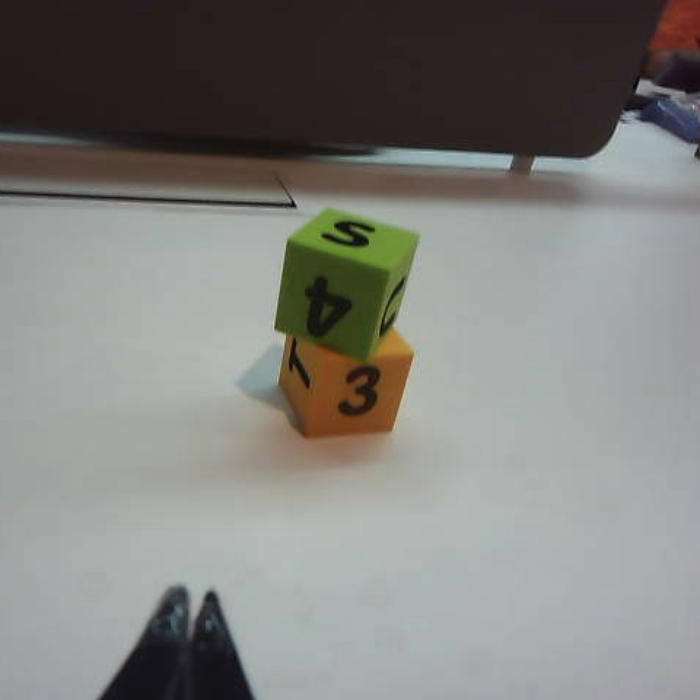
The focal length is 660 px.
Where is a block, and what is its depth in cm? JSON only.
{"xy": [349, 261], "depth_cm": 29.8}
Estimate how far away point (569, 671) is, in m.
0.250
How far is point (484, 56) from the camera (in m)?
0.696
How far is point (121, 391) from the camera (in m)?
0.359
